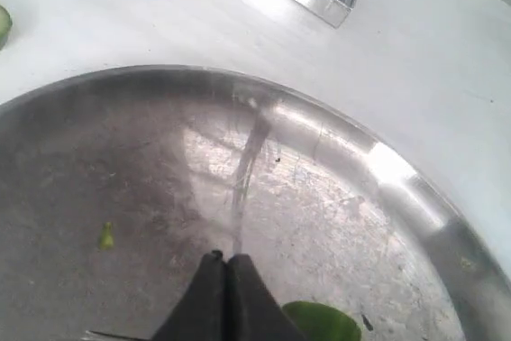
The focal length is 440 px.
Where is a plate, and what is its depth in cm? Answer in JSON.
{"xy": [199, 161], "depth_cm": 19.5}
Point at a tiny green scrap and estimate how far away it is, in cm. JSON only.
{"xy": [105, 240], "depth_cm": 16.0}
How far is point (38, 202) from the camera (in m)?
0.157
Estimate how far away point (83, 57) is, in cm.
20.6
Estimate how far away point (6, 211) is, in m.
0.151
